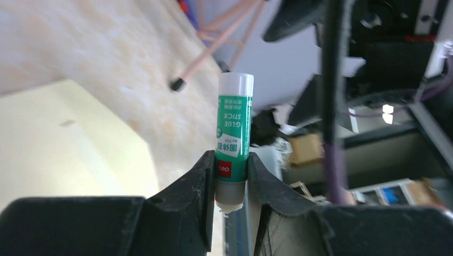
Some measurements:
(1) Can you estimate how wide the glue stick actually is?
Solution: 1.8 centimetres
(2) How long is the glue stick?
Solution: 7.7 centimetres
